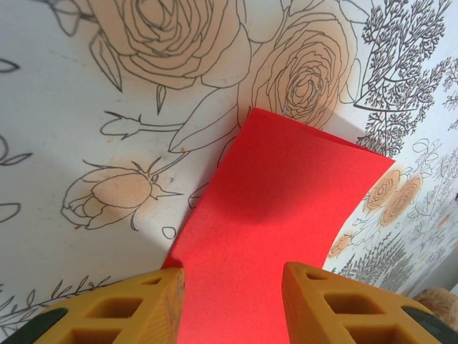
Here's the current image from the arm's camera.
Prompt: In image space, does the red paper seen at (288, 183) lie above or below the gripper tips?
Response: above

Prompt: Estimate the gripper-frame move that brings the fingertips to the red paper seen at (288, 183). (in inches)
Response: 0.8 inches right, 1.1 inches up and 0.6 inches forward

